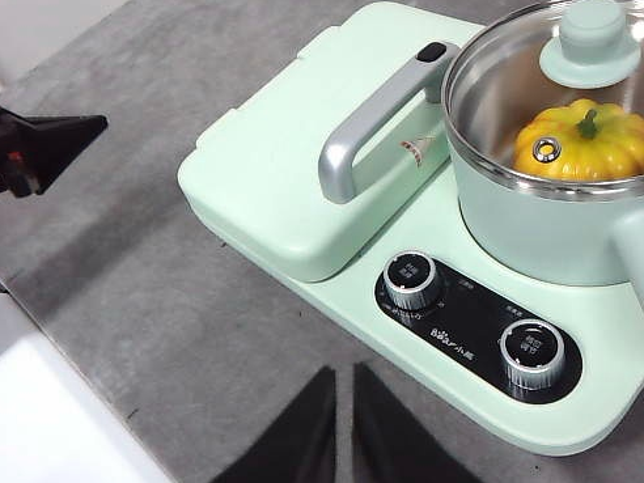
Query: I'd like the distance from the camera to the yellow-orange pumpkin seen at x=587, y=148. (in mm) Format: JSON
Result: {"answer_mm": 339}
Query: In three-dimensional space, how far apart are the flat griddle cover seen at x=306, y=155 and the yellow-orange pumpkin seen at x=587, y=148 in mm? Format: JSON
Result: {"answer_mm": 189}
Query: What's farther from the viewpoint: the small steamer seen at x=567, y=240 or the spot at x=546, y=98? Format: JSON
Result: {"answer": "spot at x=546, y=98"}
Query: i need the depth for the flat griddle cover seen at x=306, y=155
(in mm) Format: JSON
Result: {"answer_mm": 431}
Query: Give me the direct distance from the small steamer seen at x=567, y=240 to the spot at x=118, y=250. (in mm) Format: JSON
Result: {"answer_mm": 405}
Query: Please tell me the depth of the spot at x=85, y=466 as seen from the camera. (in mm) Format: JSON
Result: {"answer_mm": 431}
